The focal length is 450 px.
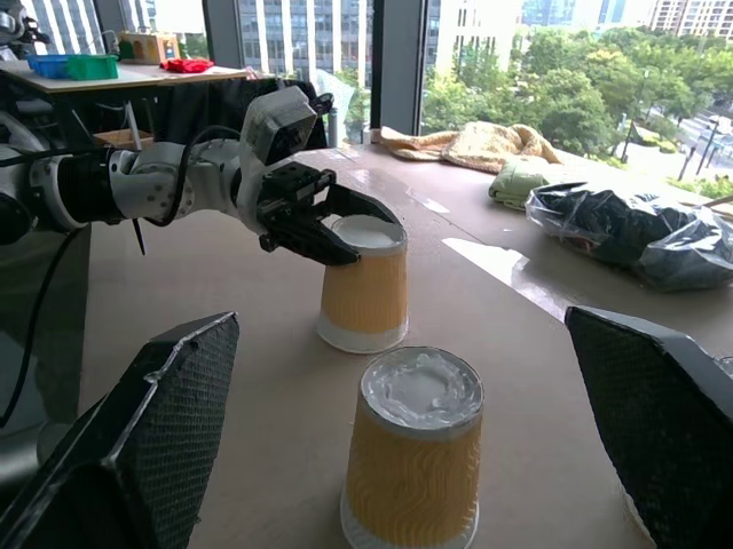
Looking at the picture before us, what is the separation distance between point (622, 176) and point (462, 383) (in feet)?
1.932

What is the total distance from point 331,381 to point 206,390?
238mm

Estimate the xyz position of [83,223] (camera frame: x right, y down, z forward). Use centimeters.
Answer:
(-23.5, -4.2, 38.2)

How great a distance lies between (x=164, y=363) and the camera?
72mm

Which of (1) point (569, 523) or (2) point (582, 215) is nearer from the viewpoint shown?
(1) point (569, 523)

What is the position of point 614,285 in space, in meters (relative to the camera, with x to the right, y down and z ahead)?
(0.239, 0.012, 0.428)

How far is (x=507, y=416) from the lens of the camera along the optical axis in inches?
11.09

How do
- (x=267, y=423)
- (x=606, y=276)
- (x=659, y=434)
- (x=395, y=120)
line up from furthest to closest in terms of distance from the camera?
1. (x=395, y=120)
2. (x=606, y=276)
3. (x=267, y=423)
4. (x=659, y=434)

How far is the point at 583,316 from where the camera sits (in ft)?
0.312

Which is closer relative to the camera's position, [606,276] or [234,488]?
[234,488]

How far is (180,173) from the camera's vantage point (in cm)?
35.9

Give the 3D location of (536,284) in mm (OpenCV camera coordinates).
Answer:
(163, 10, 424)

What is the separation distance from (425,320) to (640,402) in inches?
11.74

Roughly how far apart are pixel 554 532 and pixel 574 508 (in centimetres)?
1.9

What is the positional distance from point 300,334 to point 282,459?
0.116 meters

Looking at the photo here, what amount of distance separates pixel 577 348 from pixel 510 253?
40.0 cm

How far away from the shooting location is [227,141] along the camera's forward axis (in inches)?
14.96

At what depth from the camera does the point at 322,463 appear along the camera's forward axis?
25.7cm

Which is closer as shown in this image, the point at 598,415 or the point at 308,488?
the point at 598,415

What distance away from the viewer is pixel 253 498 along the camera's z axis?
0.240m

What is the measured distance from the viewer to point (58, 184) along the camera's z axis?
35.5cm

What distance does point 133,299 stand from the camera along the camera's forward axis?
1.332 feet

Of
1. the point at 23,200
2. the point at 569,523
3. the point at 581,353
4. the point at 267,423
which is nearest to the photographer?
the point at 581,353
